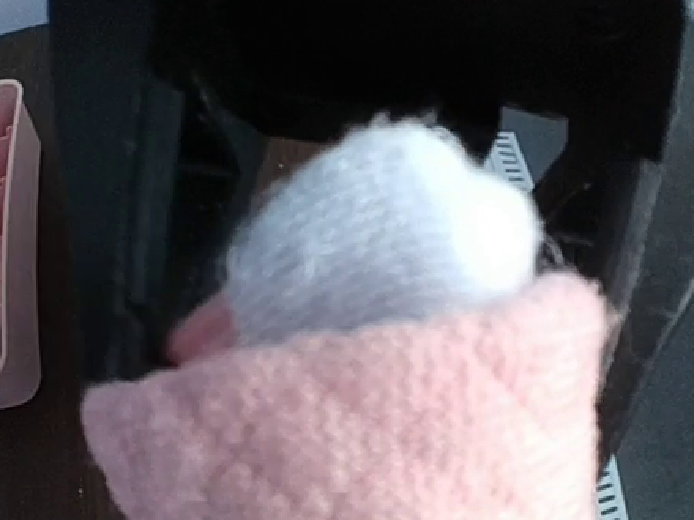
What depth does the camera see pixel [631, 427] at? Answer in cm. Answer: Roughly 41.5 centimetres.
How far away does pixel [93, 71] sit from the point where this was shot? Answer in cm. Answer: Pixel [93, 71] sits about 5.5 centimetres away.
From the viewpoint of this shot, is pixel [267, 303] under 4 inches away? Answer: Yep
